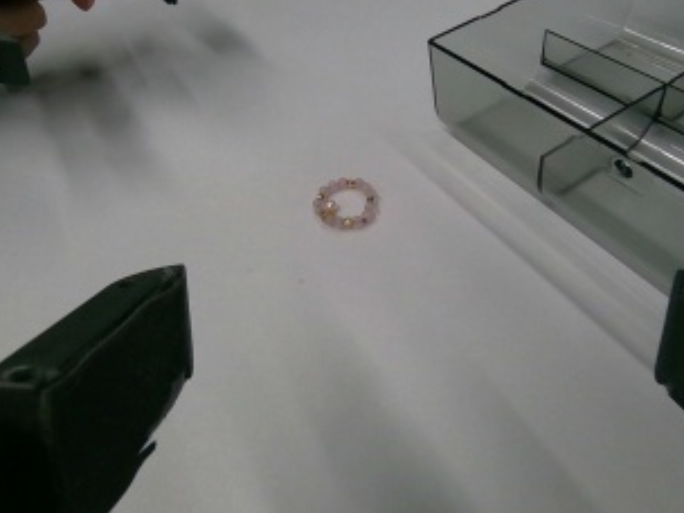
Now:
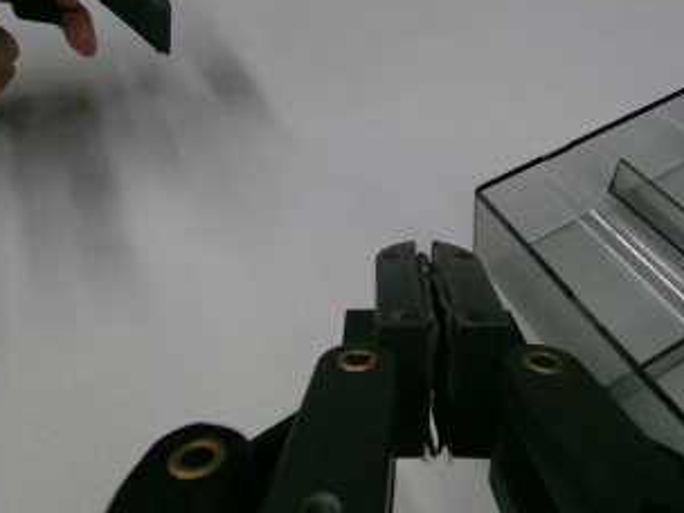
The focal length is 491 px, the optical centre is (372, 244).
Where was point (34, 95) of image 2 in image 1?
[54, 70]
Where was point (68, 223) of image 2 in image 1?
[96, 150]
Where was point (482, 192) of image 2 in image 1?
[434, 41]
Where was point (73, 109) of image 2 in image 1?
[90, 75]
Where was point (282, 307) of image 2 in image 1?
[287, 176]
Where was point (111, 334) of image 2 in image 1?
[143, 214]
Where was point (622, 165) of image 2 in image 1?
[548, 34]
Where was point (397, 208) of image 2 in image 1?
[376, 103]
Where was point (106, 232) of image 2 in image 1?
[131, 151]
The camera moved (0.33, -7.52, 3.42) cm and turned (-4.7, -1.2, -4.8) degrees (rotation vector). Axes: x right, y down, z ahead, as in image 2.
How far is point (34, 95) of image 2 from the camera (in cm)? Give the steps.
In image 1: (54, 70)
Lens distortion: small
With the camera's turn undone = (54, 70) rotated by (4.7, 1.2, 4.8) degrees = (75, -1)
Parallax in y = -1 - 95 = -96 px
Pixels from centre = -1 - 244 = -245 px
Depth = (focal length * move down - pixels from centre * move ahead) / parallax = (491 * (-7.52) - (-245) * 3.42) / (-96) = (-3692.32 - (-837.9)) / (-96) = -2854.42 / (-96) = 29.7 cm
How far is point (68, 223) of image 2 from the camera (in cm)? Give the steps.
In image 1: (96, 150)
Lens distortion: small
With the camera's turn undone = (96, 150) rotated by (4.7, 1.2, 4.8) degrees = (114, 86)
Parallax in y = 86 - 223 = -137 px
Pixels from centre = 86 - 244 = -158 px
Depth = (focal length * move down - pixels from centre * move ahead) / parallax = (491 * (-7.52) - (-158) * 3.42) / (-137) = (-3692.32 - (-540.36)) / (-137) = -3151.96 / (-137) = 23.0 cm
